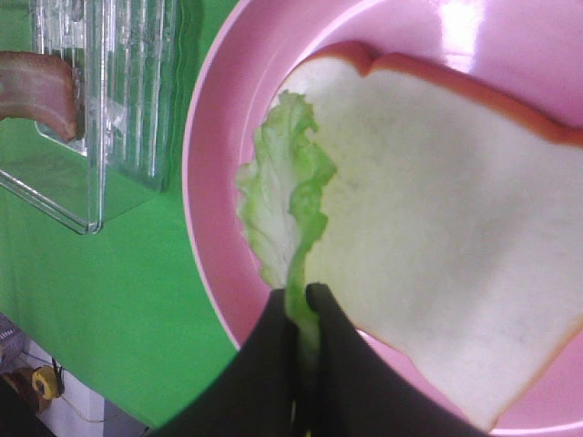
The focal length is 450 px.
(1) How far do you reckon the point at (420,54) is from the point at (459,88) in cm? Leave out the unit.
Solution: 2.3
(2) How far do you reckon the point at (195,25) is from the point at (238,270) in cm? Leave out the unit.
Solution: 11.9
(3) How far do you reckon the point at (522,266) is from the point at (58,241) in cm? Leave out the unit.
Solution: 31.4
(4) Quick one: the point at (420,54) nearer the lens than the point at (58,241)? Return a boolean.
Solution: true
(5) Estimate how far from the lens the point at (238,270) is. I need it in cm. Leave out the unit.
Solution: 21.6
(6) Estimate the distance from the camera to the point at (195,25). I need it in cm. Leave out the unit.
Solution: 21.9
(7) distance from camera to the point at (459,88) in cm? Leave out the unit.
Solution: 14.4
